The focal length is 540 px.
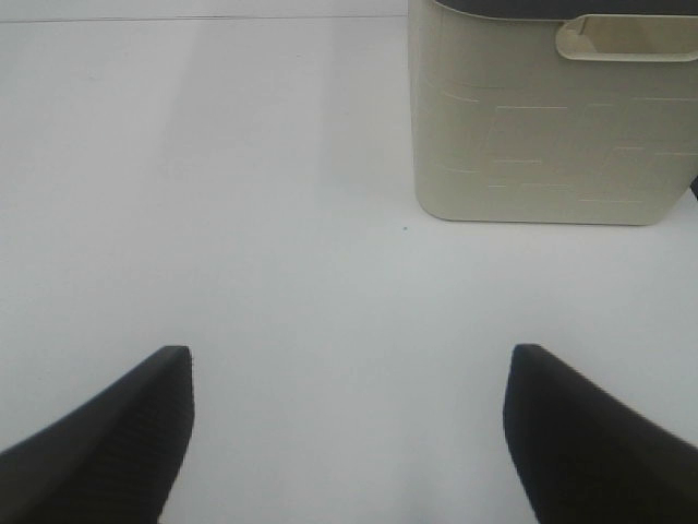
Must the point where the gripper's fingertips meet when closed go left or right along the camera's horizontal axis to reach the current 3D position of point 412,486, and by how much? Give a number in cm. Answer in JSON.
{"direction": "right", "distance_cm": 3.7}

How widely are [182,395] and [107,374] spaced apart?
0.961 ft

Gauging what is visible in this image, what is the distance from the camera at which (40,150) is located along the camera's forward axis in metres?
0.517

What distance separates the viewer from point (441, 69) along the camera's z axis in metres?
0.354

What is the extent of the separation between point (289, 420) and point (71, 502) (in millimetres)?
291

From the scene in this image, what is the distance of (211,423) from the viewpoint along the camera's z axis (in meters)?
0.348

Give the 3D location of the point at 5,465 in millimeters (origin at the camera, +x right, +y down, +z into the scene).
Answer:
(-46, 30, 73)

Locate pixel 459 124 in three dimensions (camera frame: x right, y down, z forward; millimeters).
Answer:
(77, -82, 381)

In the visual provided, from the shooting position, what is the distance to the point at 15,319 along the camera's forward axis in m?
0.396

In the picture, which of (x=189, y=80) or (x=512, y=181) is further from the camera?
(x=189, y=80)

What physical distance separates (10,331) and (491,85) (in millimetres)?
371

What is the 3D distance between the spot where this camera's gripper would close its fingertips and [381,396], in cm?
25.0

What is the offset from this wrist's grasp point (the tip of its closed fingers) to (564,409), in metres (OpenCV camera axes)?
(0.037, -0.003, -0.027)

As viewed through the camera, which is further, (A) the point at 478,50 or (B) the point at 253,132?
(B) the point at 253,132

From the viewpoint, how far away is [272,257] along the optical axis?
43.4cm

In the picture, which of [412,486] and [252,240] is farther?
[252,240]

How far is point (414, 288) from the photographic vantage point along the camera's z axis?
1.362 ft

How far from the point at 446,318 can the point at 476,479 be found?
4.40 inches

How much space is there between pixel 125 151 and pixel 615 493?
519mm

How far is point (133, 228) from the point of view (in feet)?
1.486

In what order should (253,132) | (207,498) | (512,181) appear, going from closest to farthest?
1. (207,498)
2. (512,181)
3. (253,132)

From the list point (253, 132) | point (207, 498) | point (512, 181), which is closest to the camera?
point (207, 498)

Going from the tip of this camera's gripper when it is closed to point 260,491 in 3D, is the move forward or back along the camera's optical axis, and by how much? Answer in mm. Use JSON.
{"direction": "forward", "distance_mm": 202}

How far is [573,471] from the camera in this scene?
0.302 feet

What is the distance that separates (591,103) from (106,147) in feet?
1.377

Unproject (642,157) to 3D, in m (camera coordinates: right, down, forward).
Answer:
(0.211, -0.061, 0.395)

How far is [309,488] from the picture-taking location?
0.323 metres
